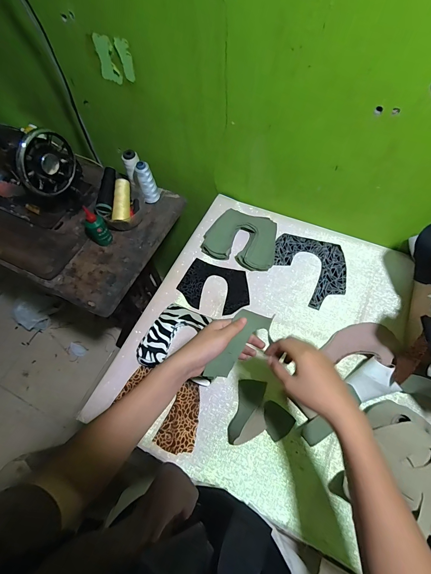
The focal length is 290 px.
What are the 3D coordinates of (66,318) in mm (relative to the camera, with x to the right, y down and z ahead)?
(-718, 152, 1384)

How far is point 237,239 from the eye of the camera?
0.705 metres

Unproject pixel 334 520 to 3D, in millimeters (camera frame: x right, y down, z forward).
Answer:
(186, 364, 446)

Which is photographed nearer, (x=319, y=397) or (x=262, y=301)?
(x=319, y=397)

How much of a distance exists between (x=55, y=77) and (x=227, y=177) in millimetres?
466

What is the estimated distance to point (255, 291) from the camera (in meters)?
0.640

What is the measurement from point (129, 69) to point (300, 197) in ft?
1.482

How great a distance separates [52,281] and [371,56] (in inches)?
29.12

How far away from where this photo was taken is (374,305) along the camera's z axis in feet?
1.988

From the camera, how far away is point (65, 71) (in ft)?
2.125

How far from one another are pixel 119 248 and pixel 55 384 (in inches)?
35.56

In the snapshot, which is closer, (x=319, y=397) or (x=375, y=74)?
(x=319, y=397)

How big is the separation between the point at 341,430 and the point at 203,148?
627 millimetres

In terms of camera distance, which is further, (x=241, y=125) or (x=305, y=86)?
(x=241, y=125)

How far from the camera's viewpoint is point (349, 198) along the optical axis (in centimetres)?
60.7

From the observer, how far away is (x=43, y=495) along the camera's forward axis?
28.7 centimetres

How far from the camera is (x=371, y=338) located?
1.856 ft

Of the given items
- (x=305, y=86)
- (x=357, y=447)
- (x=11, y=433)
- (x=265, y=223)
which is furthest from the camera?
(x=11, y=433)

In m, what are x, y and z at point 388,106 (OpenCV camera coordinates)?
(0.267, -0.279, 0.444)

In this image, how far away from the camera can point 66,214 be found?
75.0 centimetres

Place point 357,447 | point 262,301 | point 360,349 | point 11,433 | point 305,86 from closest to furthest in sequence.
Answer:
point 357,447, point 305,86, point 360,349, point 262,301, point 11,433

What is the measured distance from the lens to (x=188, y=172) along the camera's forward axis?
2.503 feet

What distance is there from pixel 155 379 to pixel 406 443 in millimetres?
389
